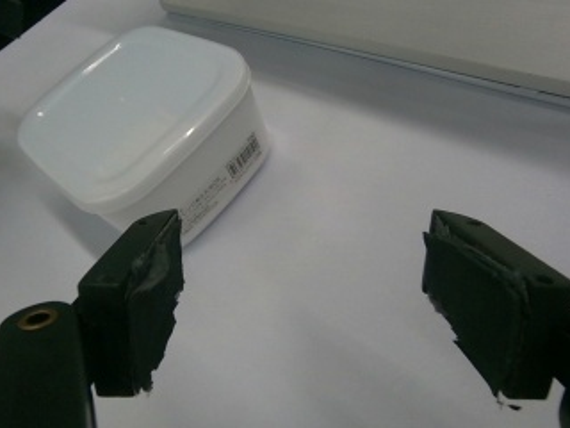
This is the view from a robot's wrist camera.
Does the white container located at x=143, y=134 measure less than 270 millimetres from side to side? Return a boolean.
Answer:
True
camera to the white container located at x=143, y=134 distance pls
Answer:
7.5 inches
